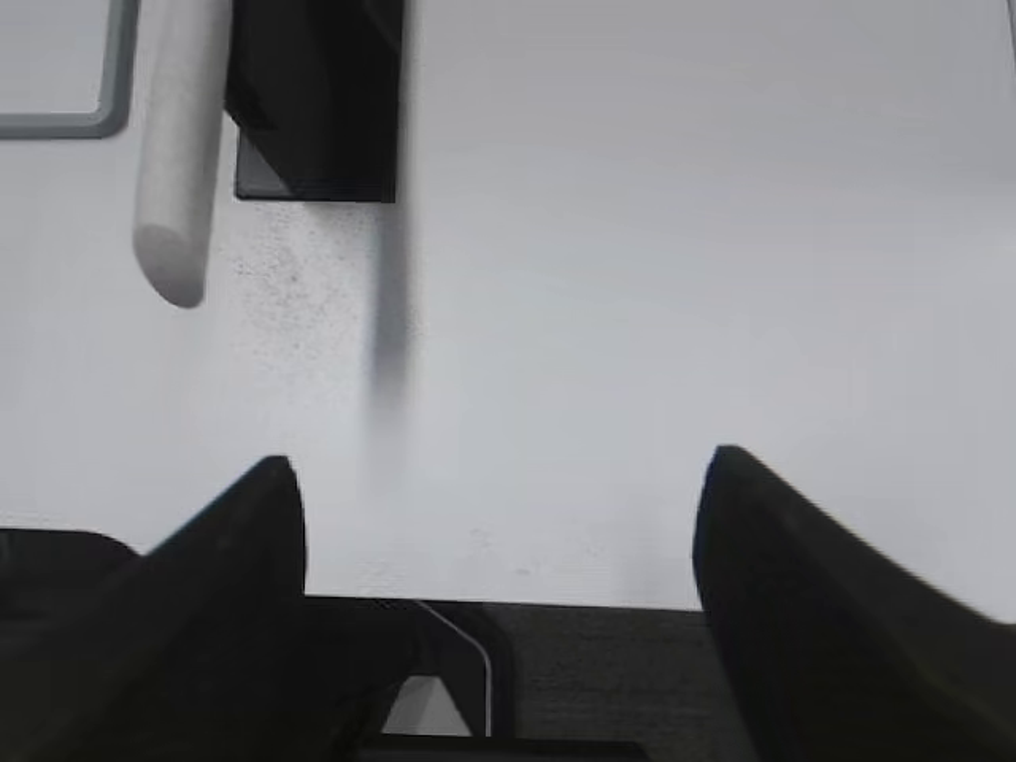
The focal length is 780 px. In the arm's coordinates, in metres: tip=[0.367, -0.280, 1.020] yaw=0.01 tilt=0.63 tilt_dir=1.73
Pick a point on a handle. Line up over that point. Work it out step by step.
Handle: at (180, 145)
Where the gripper would land: (548, 506)
Error right in the image ≈ -0.105 m
Error up in the image ≈ 0.108 m
Image right, in the arm's axes = (cos(yaw), sin(yaw)) = (cos(0.01), sin(0.01)) = (1.000, 0.010)
Image up, in the arm's axes = (-sin(yaw), cos(yaw)) = (-0.010, 1.000)
Move = error right * image right + error up * image up = -0.105 * (1.000, 0.010) + 0.108 * (-0.010, 1.000) = (-0.106, 0.107) m
New position = tip + move = (0.367, -0.280) + (-0.106, 0.107) = (0.261, -0.173) m
Length of the move = sqrt((-0.106)^2 + 0.107^2) = 0.151 m
Lined up before the move (within 0.02 m)? 0.151 >= 0.02, so no
